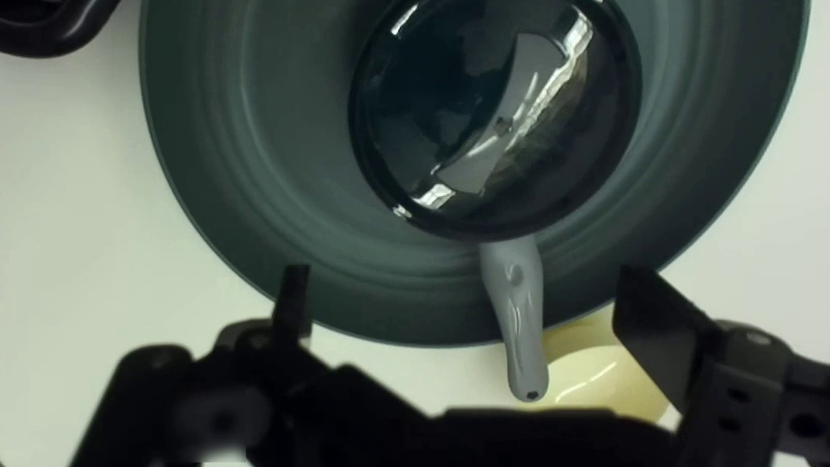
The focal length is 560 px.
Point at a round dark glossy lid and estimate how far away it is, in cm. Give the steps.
Pixel: (493, 98)
Opposite edges: (372, 188), (617, 8)
Size in the image = sqrt((617 - 372)**2 + (188 - 8)**2) = 304 px
Physical size ~ 11.0 cm
Distance = focal length * physical size / size in the image = 560 * 11.0 / 304 = 20.3 cm
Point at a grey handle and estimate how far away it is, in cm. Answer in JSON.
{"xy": [511, 258], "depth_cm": 25.1}
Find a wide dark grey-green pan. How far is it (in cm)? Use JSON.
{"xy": [268, 2], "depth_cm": 22.7}
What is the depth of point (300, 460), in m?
0.099
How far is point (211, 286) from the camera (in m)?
0.308
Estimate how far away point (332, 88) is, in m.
0.249
